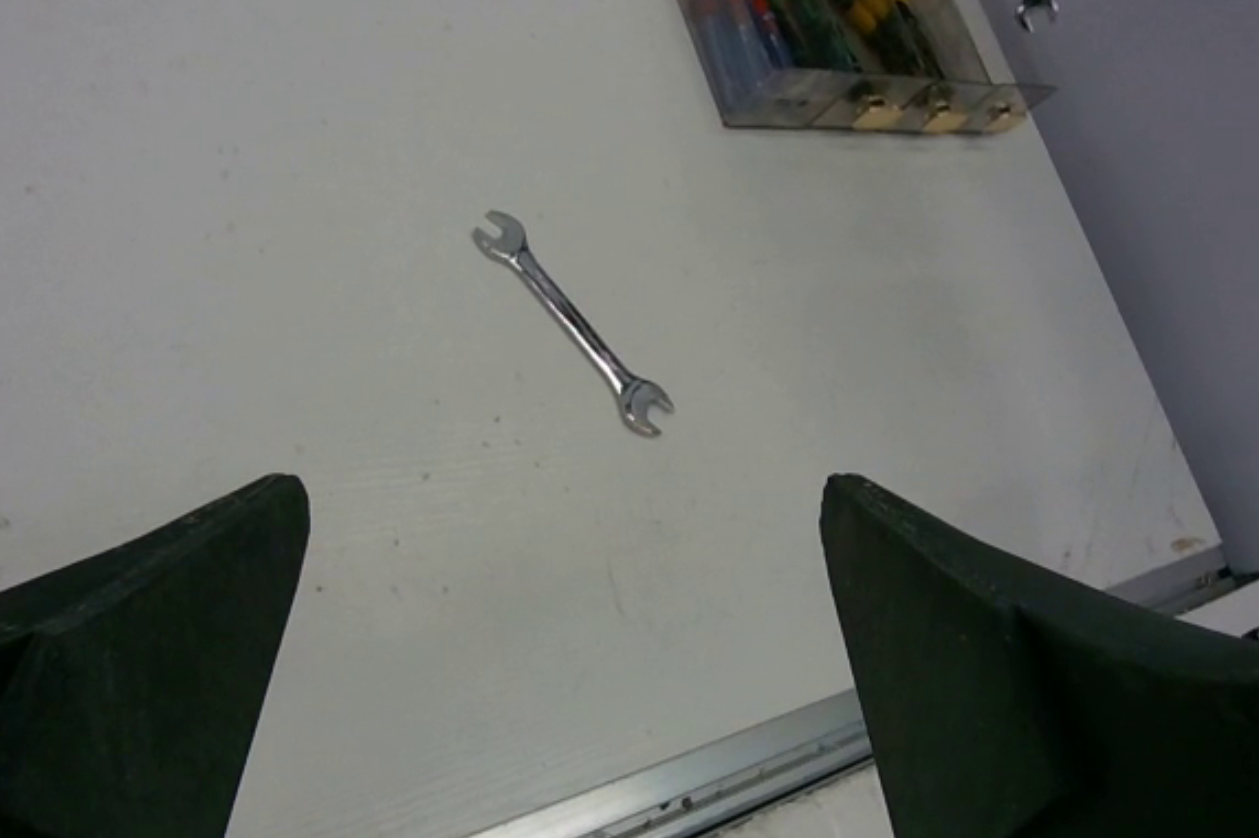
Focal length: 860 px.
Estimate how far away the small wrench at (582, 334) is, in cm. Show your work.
Real span: about 12.8 cm
Edges: (498, 236), (648, 411)
Span in the image = sqrt((648 - 498)^2 + (411 - 236)^2) = 230 px
Depth = focal length * real span / span in the image = 860 * 12.8 / 230 = 47.9 cm
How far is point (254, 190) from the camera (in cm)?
42.5
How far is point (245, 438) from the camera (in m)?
0.38
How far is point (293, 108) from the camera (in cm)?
44.9
